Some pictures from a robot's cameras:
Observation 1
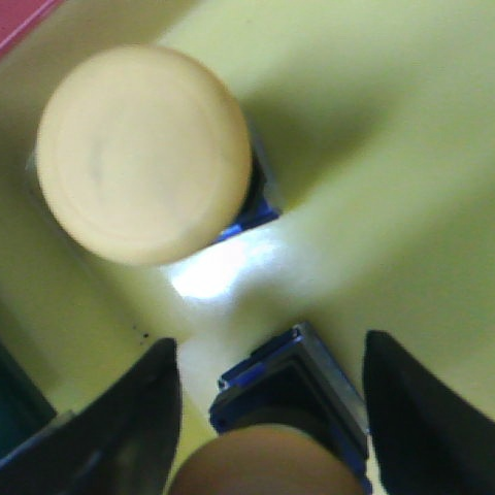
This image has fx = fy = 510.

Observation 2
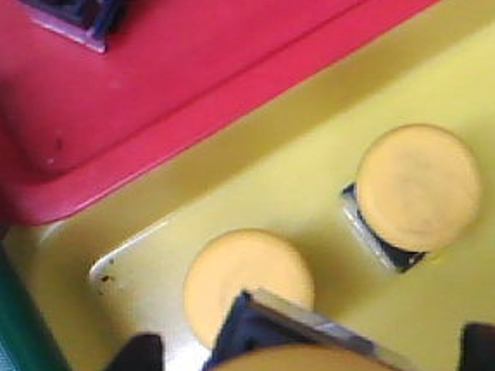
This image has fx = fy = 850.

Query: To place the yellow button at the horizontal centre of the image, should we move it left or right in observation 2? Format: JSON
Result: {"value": "left"}
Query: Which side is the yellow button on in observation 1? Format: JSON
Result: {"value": "left"}
